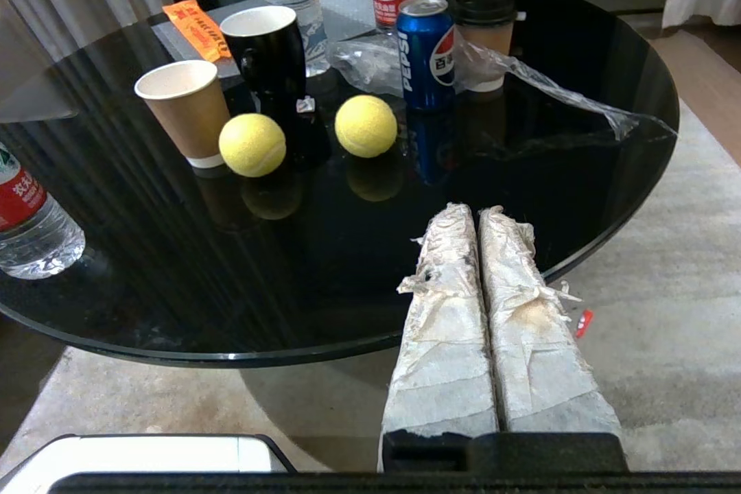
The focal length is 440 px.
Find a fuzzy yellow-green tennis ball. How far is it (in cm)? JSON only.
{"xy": [366, 125], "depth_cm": 45.6}
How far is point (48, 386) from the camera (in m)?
0.81
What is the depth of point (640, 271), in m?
0.90
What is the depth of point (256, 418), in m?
0.74
